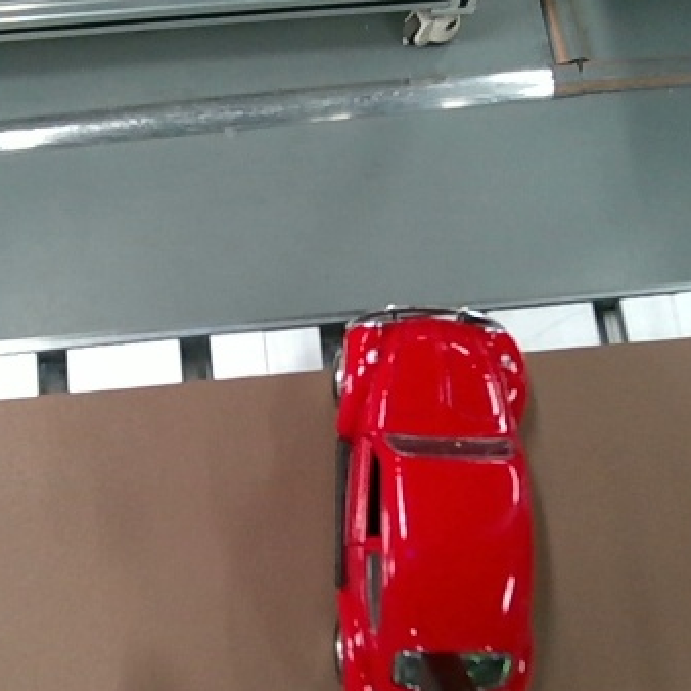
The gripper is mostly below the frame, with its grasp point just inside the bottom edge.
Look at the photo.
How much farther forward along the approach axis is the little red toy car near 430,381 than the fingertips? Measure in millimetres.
35 mm
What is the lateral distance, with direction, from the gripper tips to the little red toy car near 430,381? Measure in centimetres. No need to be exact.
right 5 cm
